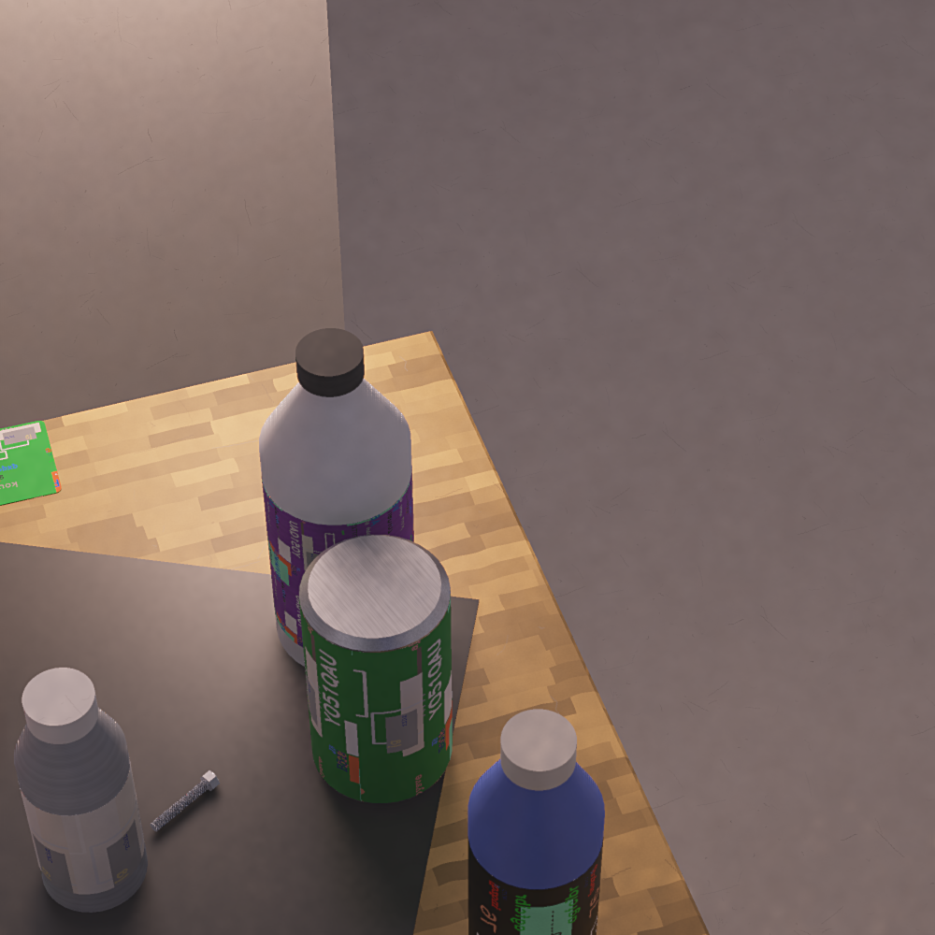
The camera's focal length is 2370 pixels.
[request] What is the depth value of the bottle at (79,794)? Tell me briefly.
[reply] Maybe 99.2 centimeters.
[request] What is the Euclidean distance between the spot at pixel (749,427) and the bottle at (79,794)? Tell me briefly.
[reply] 162.0 centimeters or so.
[request] Which of the spot at pixel (229,536) and the spot at pixel (113,813) is the camera farther from? Answer in a sentence.
[reply] The more distant is the spot at pixel (229,536).
[request] Of the spot at pixel (440,91) and the can at (378,667), which sits deeper in the scene? Answer in a sentence.
[reply] The spot at pixel (440,91) is farther.
[request] Compared with the spot at pixel (749,427), is the spot at pixel (279,642) farther from the camera?
[reply] No.
[request] What's the z-distance of the spot at pixel (20,811) from the camera? Tell me briefly.
[reply] 109.4 centimeters.
[request] Estimate depth: the spot at pixel (861,855). Tell me briefly.
[reply] Close to 216.7 centimeters.
[request] Tell me how far it is between the spot at pixel (861,855) and the can at (378,667). Tell me briefly.
[reply] Looks like 124.8 centimeters.
